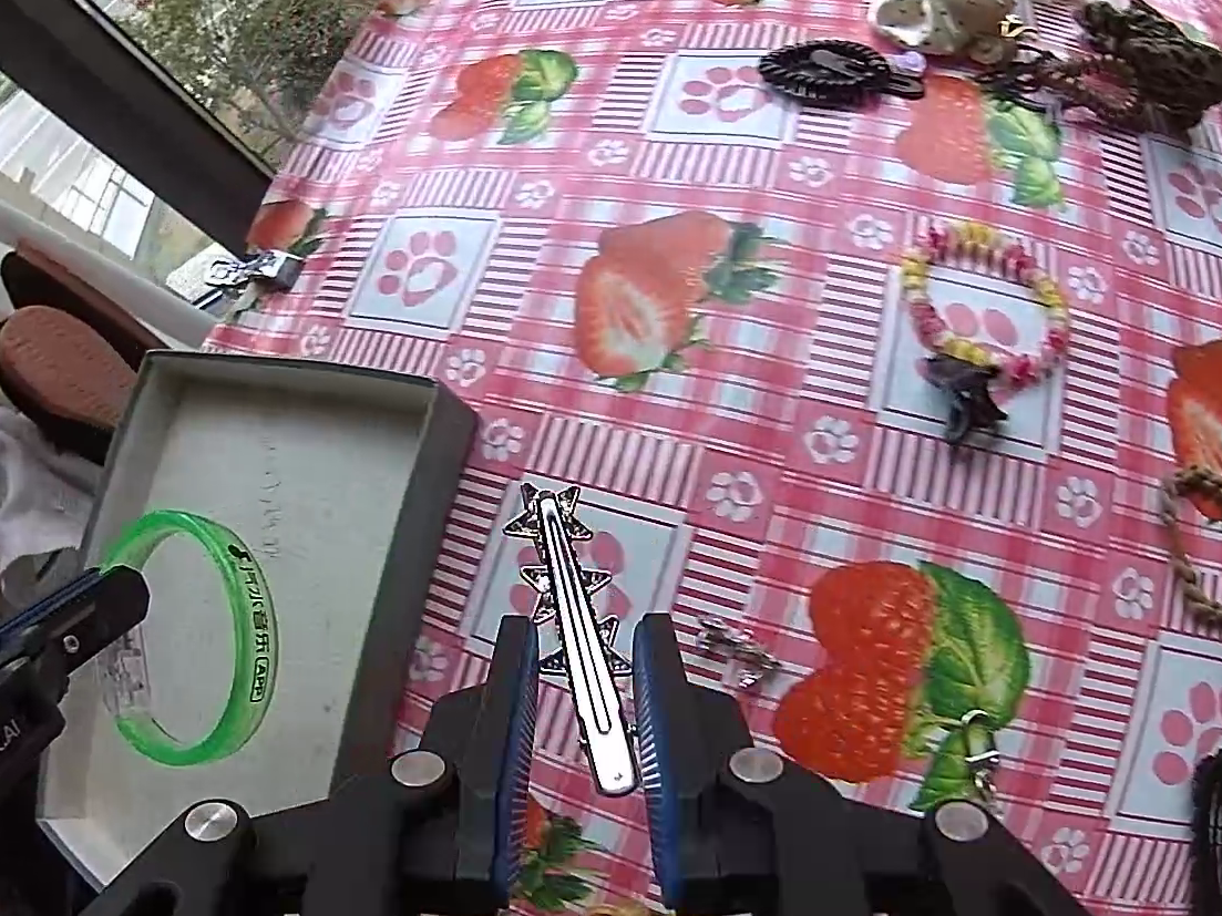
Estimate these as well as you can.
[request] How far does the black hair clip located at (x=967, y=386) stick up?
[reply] approx. 26mm
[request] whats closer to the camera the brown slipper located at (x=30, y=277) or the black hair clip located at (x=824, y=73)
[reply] the black hair clip
